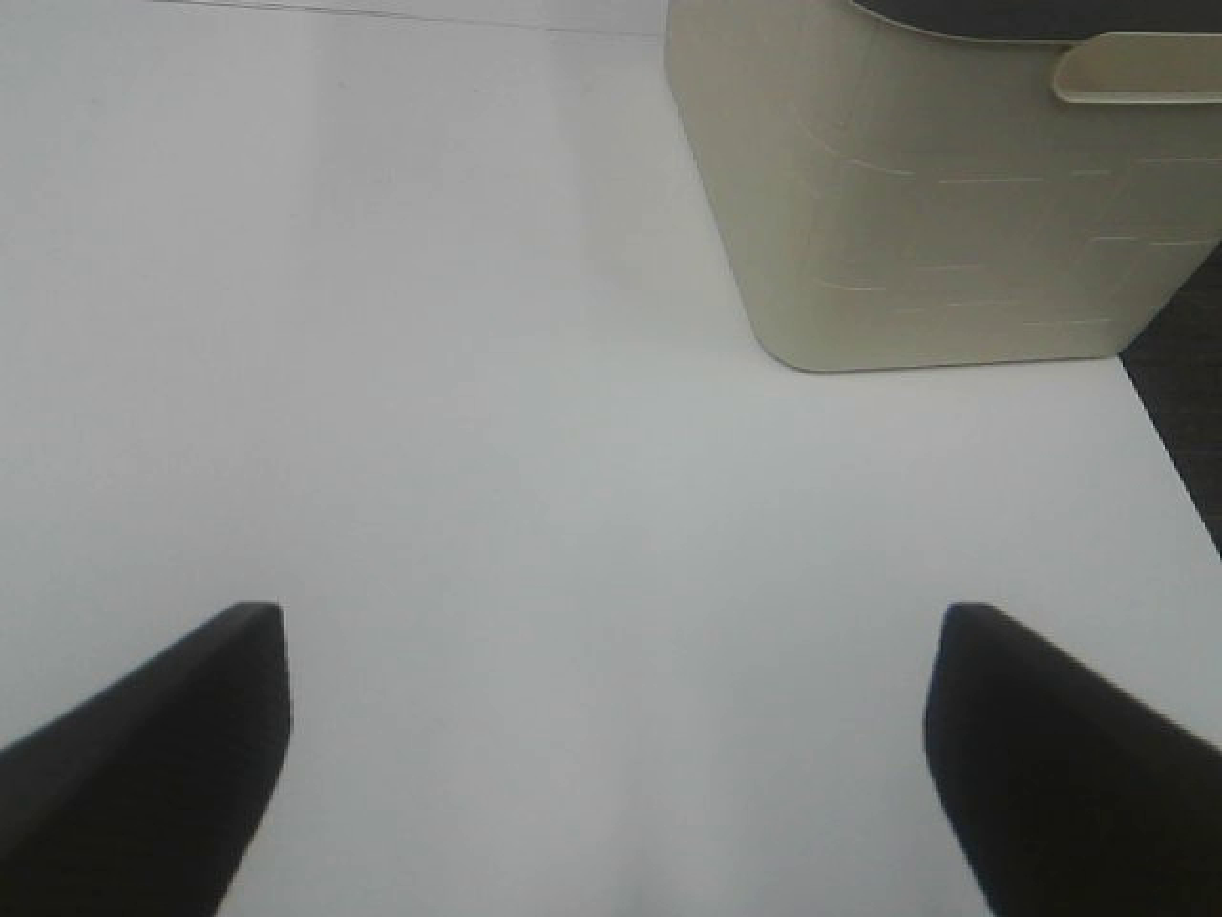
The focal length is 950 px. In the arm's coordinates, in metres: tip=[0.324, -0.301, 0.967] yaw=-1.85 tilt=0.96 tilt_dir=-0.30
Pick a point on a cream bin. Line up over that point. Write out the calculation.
Cream bin: at (934, 190)
Where the gripper would land: below the image
Gap right in the image ≈ 0.139 m
Gap up in the image ≈ 0.251 m
Image right, in the arm's axes = (cos(yaw), sin(yaw)) = (cos(-1.85), sin(-1.85)) = (-0.276, -0.961)
Image up, in the arm's axes = (-sin(yaw), cos(yaw)) = (0.961, -0.276)
Move = gap right × image right + gap up × image up = 0.139 × (-0.276, -0.961) + 0.251 × (0.961, -0.276) = (0.203, -0.203) m
New position = tip + move = (0.324, -0.301) + (0.203, -0.203) = (0.527, -0.504) m
Distance to move = √(0.203² + (-0.203)²) = 0.287 m
Lined up to begin with (within 0.02 m)? 0.287 ≥ 0.02, so no
